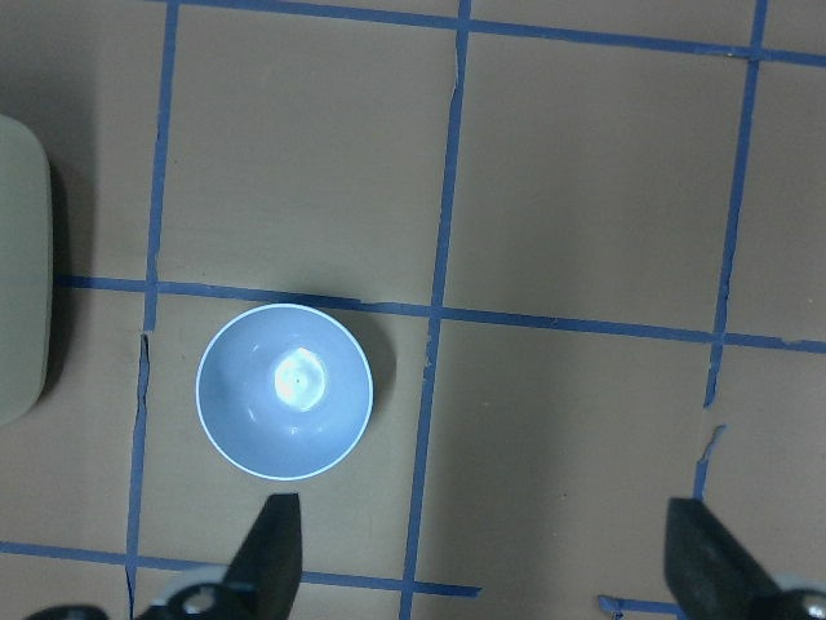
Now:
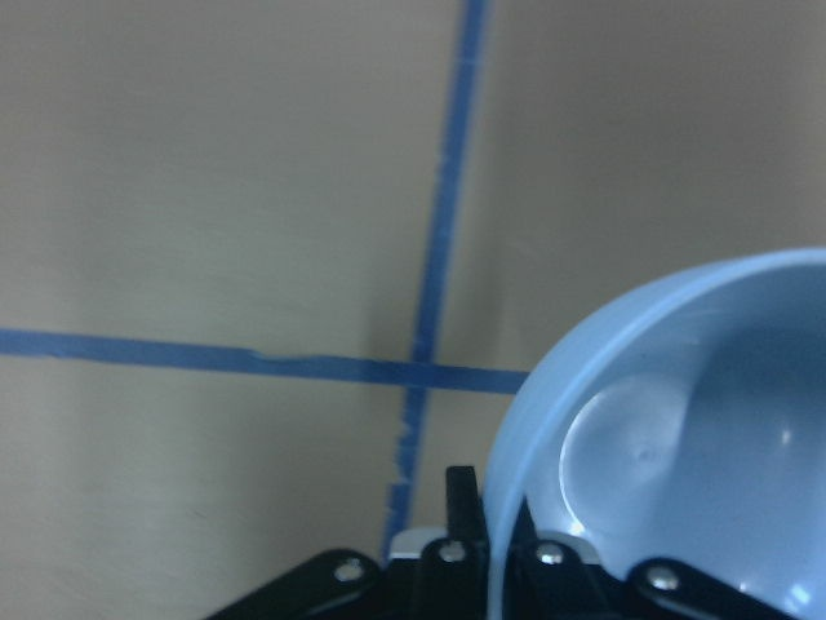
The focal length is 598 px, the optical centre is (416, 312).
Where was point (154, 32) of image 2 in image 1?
[327, 163]
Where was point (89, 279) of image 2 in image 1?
[297, 269]
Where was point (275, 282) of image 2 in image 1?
[377, 270]
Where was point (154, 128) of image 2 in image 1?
[326, 203]
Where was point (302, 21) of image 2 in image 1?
[390, 155]
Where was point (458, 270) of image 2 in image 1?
[461, 264]
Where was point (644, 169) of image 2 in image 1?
[551, 215]
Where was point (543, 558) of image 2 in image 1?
on the gripper
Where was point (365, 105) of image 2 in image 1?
[418, 190]
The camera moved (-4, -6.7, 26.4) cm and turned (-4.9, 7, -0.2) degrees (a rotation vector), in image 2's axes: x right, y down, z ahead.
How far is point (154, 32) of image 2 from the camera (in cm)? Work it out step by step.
Match in image 1: (327, 163)
Lens distortion: small
Corrected for the turn = (327, 163) rotated by (4.9, -7, 0.2) degrees = (248, 102)
Shift in x = 248 - 154 = 94 px
Pixels from centre = 248 - 416 = -168 px
Depth = (focal length × move right - pixels from centre × move ahead) / shift = (598 × (-4) - (-168) × 26.4) / 94 = (-2392 - (-4435.2)) / 94 = 2043.2 / 94 = 21.7 cm
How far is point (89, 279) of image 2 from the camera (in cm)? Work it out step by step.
Match in image 1: (297, 269)
Lens distortion: small
Corrected for the turn = (297, 269) rotated by (4.9, -7, 0.2) degrees = (217, 214)
Shift in x = 217 - 89 = 128 px
Pixels from centre = 217 - 416 = -199 px
Depth = (focal length × move right - pixels from centre × move ahead) / shift = (598 × (-4) - (-199) × 26.4) / 128 = (-2392 - (-5253.6)) / 128 = 2861.6 / 128 = 22.4 cm
